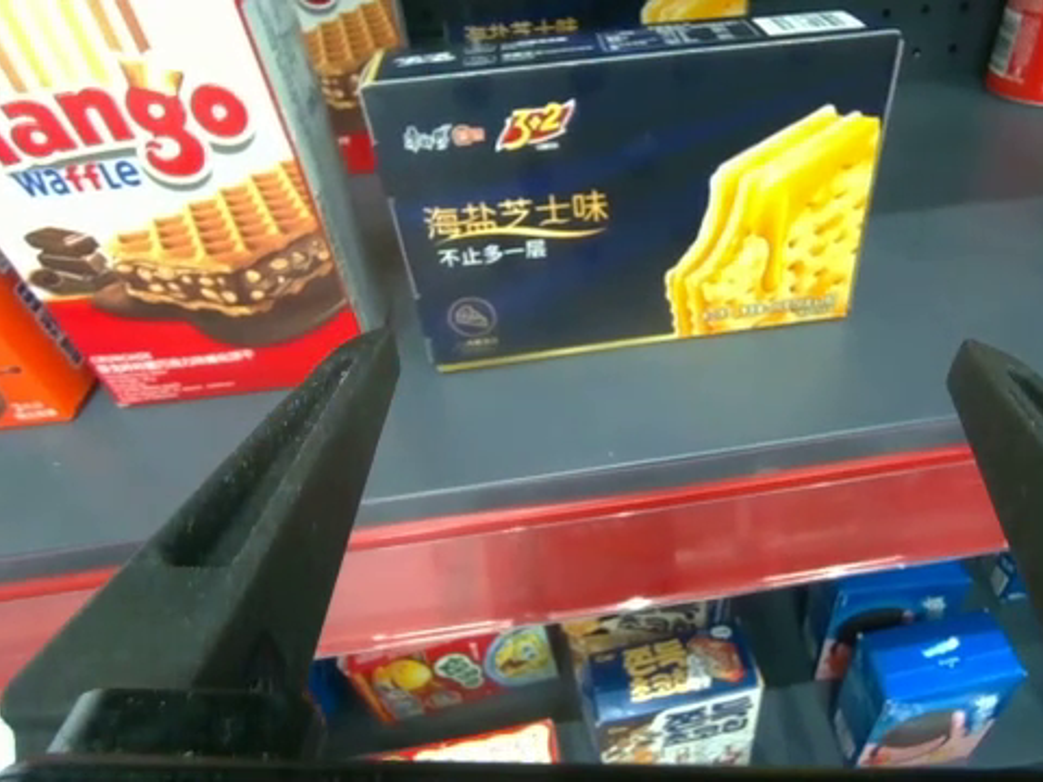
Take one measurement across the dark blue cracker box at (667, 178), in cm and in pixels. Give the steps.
Actual span ≈ 14.8 cm
Endpoints: (395, 215), (879, 151)
Span in pixels = √((879 - 395)² + (215 - 151)²) = 488 px
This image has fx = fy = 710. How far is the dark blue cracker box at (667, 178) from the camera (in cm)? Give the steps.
Depth = focal length × actual span / span in pixels = 710 × 14.8 / 488 = 21.5 cm
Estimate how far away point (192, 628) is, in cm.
7.0
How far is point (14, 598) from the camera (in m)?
0.195
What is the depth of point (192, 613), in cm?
7.2
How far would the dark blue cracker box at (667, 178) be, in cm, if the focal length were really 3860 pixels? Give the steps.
Depth = focal length × actual span / span in pixels = 3860 × 14.8 / 488 = 117.1 cm
